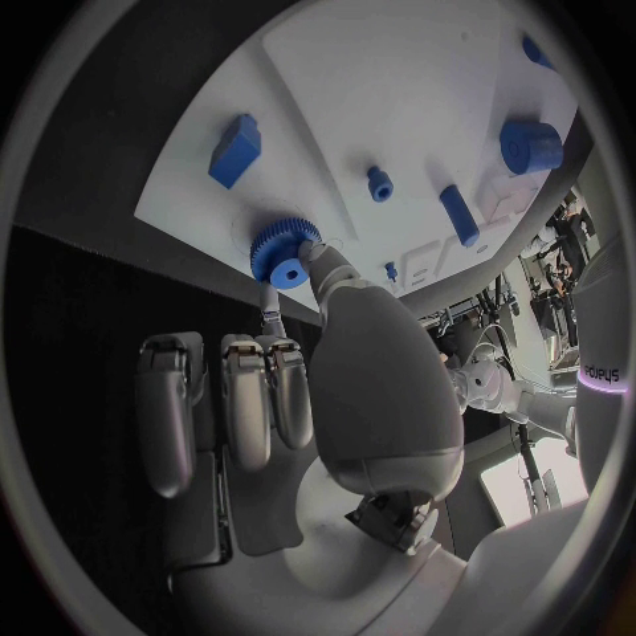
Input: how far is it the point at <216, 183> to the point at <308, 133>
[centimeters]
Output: Approx. 5.6 centimeters
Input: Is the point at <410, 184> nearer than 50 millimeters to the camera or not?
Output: No
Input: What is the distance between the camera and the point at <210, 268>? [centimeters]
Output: Approx. 14.9 centimeters
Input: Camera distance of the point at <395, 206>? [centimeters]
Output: Approx. 11.5 centimeters
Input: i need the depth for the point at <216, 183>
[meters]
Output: Approx. 0.085 meters
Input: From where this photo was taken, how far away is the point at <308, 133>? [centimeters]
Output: Approx. 7.4 centimeters
